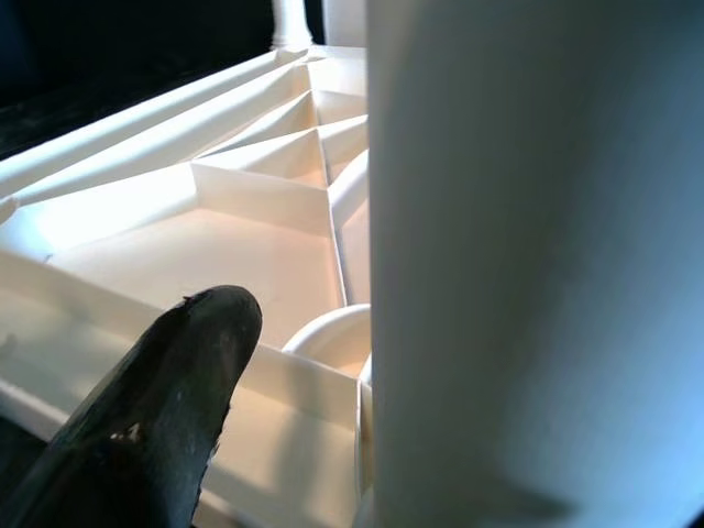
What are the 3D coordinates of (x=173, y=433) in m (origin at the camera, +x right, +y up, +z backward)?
(-0.025, -0.024, -0.061)

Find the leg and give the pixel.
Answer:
(529, 253)

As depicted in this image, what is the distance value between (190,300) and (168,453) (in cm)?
3.5

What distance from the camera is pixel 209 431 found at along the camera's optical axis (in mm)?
72

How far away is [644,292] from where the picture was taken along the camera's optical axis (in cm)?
5.5

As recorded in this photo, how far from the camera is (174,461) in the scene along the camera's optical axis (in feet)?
0.200

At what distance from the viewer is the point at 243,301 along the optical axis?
9.7cm

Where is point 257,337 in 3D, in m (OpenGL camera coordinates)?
(-0.021, -0.018, -0.099)

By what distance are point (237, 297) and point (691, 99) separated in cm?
8.8

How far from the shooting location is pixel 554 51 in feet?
0.203

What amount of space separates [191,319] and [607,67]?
7.3 cm

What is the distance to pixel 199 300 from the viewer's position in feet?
0.285

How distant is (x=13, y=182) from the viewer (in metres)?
0.227

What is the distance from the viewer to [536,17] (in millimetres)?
64
